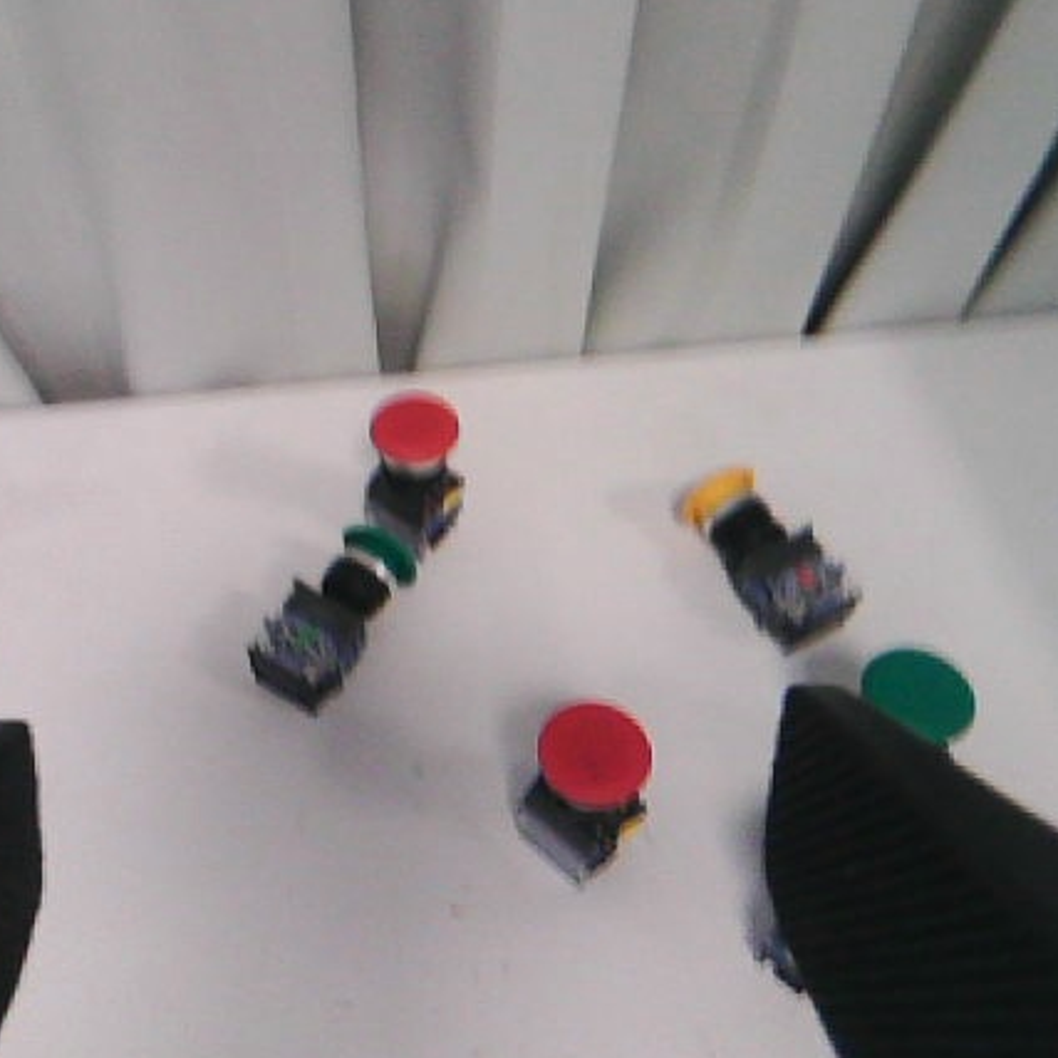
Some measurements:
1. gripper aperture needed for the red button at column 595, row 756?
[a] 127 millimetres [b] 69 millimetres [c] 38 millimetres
[c]
